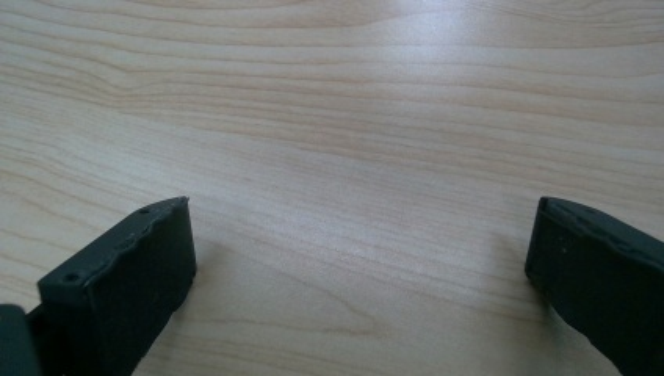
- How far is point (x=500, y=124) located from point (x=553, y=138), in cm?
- 1.8 centimeters
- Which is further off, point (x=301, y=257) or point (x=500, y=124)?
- Point (x=500, y=124)
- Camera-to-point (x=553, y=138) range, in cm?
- 11.6 centimeters
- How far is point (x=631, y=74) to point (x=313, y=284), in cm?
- 14.3 centimeters
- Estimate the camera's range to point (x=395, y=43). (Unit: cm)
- 13.7 centimeters
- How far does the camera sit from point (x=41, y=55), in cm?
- 13.5 centimeters
